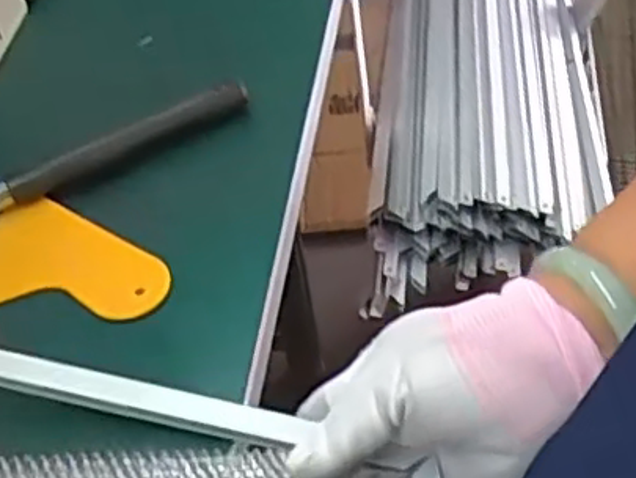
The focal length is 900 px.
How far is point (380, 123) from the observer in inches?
27.23

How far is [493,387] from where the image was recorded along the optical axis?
1.045 feet

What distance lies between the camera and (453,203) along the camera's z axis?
0.604 m

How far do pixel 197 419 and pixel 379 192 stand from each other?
31.0 centimetres

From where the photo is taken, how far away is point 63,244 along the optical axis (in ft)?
1.466

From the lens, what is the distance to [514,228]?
616mm

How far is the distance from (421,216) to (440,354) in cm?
31.1

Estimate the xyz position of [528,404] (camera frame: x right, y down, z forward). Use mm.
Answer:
(76, 60, 318)

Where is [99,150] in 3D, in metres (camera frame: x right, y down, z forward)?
(-0.108, -0.045, 0.470)

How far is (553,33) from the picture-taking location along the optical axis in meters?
0.736

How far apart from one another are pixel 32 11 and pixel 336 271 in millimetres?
756

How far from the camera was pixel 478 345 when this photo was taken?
1.058 feet

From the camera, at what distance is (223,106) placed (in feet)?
1.596

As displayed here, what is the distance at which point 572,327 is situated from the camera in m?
0.324

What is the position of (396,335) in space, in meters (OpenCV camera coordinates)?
(0.030, 0.037, 0.338)
